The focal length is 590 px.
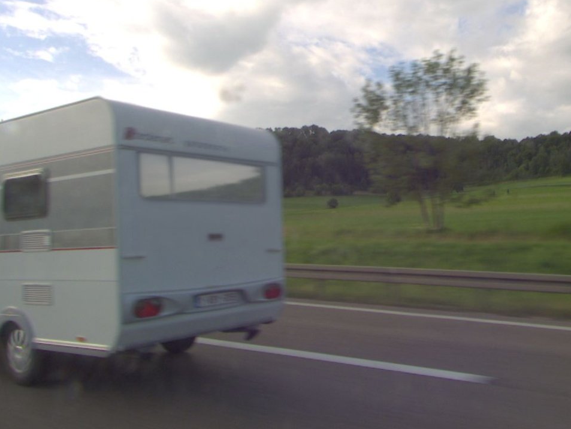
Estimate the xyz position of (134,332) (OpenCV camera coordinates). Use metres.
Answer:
(-1.16, 0.88, 4.84)

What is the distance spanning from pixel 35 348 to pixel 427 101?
98.7ft

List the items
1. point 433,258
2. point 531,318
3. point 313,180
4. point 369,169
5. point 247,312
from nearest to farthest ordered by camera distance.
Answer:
point 247,312
point 313,180
point 531,318
point 433,258
point 369,169

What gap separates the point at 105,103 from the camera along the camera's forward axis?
16.9ft

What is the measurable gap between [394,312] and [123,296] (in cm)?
669

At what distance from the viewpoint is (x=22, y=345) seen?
5934 mm

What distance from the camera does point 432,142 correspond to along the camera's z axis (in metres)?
28.9

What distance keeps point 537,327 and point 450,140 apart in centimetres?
2141

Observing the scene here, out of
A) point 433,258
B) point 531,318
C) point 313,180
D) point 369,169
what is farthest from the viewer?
point 369,169

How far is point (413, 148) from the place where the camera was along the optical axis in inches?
1225

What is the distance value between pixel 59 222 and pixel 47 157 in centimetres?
60

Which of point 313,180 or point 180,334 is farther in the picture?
point 313,180

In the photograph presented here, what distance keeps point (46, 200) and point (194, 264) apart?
2022 millimetres

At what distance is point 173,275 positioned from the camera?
4.55 metres

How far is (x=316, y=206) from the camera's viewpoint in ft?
18.5

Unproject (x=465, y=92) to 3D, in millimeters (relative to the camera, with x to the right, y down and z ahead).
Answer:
(9153, -6005, 28965)

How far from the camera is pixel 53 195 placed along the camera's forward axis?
5583 millimetres

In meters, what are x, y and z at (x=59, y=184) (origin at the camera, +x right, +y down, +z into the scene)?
(-1.96, -0.25, 5.54)

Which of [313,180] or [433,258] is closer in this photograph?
[313,180]

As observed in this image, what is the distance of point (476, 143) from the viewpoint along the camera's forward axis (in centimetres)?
2872

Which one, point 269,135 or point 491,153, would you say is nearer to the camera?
point 269,135

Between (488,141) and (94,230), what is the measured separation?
2579 centimetres

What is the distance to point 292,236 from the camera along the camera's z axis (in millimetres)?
5050
